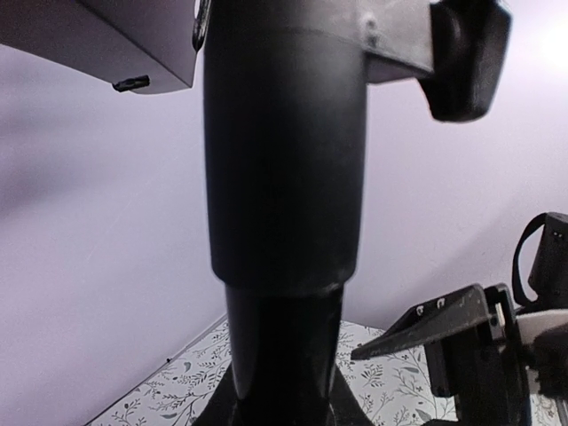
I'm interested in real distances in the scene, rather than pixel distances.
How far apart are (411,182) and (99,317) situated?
0.594 metres

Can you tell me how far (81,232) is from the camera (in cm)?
34.6

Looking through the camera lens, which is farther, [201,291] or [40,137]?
[201,291]

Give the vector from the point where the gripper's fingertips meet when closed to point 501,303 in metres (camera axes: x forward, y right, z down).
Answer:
(0.052, 0.135, 0.006)

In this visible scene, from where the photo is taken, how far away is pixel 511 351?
131mm

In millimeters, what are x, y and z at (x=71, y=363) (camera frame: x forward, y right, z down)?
(324, -302, 222)

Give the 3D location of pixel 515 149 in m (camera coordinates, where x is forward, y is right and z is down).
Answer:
(0.452, 0.447, -0.114)

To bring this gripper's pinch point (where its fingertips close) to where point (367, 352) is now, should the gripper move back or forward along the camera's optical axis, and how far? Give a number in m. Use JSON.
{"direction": "forward", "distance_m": 0.052}

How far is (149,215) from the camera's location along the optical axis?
45.6 cm

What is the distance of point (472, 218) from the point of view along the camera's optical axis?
1.694 ft

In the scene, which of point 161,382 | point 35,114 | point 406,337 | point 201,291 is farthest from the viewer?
point 201,291

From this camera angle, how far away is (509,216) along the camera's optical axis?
481 millimetres

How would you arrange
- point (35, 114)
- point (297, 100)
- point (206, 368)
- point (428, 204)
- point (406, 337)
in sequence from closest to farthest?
point (297, 100), point (406, 337), point (35, 114), point (206, 368), point (428, 204)

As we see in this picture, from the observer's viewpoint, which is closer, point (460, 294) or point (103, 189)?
point (460, 294)

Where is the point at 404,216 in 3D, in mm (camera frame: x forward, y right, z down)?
(576, 247, 16)

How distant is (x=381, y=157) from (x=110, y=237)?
1.638 feet

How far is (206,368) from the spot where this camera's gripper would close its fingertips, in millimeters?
476

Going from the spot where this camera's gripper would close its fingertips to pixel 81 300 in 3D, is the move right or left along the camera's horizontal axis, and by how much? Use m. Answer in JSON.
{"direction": "left", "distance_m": 0.280}

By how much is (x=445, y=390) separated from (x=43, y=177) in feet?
1.474

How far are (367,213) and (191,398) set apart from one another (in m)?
0.482

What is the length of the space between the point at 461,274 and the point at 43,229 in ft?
2.380

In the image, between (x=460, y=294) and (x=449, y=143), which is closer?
(x=460, y=294)

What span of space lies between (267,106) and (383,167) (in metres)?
0.575

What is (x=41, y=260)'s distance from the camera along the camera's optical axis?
0.958 ft

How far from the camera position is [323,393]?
0.054 m

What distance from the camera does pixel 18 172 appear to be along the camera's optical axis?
25.6 centimetres

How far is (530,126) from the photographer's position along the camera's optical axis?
42.8 cm
